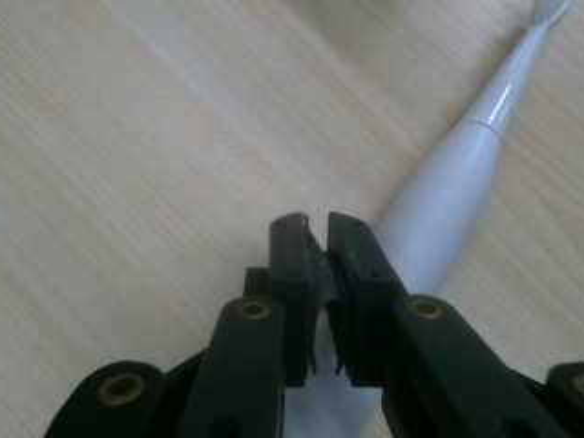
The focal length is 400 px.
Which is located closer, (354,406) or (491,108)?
(354,406)

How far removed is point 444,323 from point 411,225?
47mm

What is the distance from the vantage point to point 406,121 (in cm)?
14.9

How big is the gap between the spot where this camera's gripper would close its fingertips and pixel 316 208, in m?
0.026

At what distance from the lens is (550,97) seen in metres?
0.161

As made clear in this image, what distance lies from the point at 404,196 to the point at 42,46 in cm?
13.8

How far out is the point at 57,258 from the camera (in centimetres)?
12.1

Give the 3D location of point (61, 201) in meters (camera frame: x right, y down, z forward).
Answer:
(-0.075, -0.006, 0.125)

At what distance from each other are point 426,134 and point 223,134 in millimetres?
75

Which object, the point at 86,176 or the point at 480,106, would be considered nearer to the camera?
the point at 86,176

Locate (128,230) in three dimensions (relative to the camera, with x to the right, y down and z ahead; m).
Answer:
(-0.053, 0.004, 0.126)

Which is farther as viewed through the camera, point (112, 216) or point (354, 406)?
point (112, 216)

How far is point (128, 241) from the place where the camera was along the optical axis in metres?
0.125

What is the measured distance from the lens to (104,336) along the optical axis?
118mm

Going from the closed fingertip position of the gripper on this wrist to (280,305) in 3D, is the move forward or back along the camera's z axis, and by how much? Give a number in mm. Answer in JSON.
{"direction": "back", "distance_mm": 42}

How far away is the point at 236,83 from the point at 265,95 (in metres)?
0.012

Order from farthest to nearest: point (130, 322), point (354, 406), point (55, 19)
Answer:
point (55, 19) > point (130, 322) > point (354, 406)

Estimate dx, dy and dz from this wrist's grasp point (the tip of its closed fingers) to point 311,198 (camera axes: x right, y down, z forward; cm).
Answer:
(0.2, -1.4, 2.5)

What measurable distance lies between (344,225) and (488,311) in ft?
0.241

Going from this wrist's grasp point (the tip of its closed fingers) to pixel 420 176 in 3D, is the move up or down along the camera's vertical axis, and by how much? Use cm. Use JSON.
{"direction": "up", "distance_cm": 2.1}

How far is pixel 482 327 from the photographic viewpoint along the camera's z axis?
135 millimetres

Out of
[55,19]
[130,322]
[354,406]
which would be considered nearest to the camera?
[354,406]

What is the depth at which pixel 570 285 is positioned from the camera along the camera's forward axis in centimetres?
14.3

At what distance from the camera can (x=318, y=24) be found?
154 millimetres

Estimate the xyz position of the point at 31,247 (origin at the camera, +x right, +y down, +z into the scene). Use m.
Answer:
(-0.082, 0.009, 0.121)

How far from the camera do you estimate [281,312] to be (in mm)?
69

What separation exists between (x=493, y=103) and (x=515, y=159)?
0.023m
